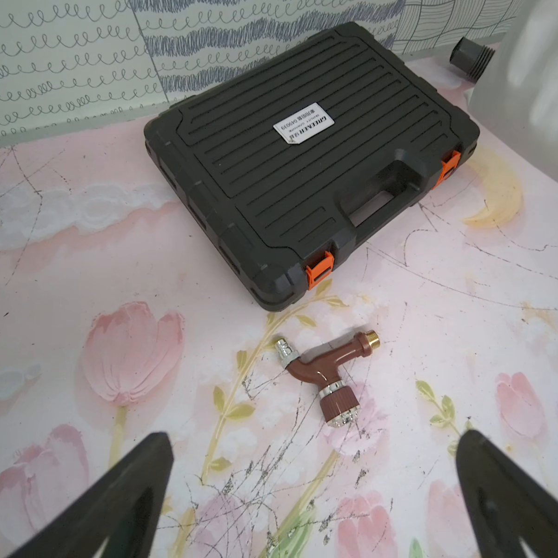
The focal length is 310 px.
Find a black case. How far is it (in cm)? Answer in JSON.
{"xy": [274, 196], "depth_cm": 35.2}
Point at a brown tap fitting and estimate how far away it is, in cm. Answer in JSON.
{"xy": [339, 403], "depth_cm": 31.6}
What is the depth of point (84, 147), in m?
0.456
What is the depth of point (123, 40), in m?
0.424
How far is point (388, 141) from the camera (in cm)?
39.8
